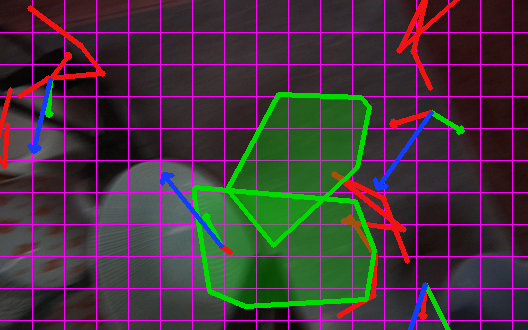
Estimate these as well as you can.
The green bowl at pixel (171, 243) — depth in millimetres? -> roughly 137 millimeters
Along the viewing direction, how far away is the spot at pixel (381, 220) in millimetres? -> roughly 250 millimeters
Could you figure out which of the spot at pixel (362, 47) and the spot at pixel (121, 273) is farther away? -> the spot at pixel (362, 47)
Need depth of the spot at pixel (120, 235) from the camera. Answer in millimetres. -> roughly 121 millimeters
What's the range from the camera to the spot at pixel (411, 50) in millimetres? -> roughly 303 millimeters
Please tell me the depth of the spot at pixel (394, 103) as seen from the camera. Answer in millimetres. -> roughly 285 millimeters
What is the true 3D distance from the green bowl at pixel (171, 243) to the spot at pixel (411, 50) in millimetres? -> roughly 420 millimeters
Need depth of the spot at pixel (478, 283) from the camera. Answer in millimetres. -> roughly 208 millimeters
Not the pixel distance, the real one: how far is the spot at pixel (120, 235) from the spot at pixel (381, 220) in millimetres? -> roughly 286 millimeters
